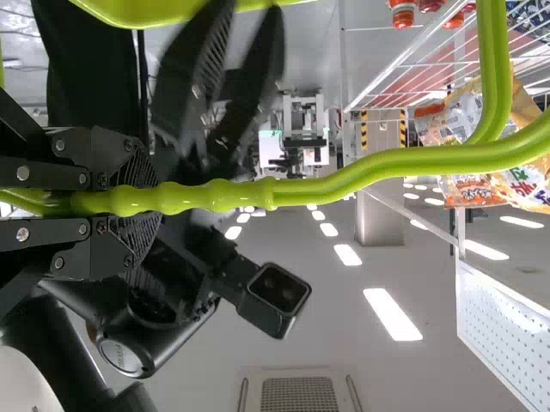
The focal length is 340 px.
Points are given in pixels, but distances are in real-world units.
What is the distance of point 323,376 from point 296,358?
276mm

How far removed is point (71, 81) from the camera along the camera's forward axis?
1.261 metres

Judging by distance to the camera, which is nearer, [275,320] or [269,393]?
[275,320]

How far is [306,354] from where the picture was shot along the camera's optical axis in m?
2.569

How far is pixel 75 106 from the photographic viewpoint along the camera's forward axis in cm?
128.6

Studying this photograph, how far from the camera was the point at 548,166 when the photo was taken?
1.433 feet

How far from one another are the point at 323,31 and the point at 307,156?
2.262 m

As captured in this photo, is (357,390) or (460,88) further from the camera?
(357,390)

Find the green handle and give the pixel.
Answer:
[318, 190]

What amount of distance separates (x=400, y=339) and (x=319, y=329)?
25.87 inches

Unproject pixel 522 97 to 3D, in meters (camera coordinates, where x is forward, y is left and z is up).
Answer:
(0.438, -0.326, 0.138)

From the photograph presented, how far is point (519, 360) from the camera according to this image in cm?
56.2

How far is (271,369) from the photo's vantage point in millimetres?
2432

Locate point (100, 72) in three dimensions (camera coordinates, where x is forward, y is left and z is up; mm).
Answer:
(1245, 648, 485)

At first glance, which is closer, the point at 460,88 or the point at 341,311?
the point at 460,88

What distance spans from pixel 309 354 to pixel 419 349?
32.89 inches

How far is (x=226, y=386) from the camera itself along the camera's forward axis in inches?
90.77

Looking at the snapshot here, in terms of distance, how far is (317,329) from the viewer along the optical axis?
287.8cm
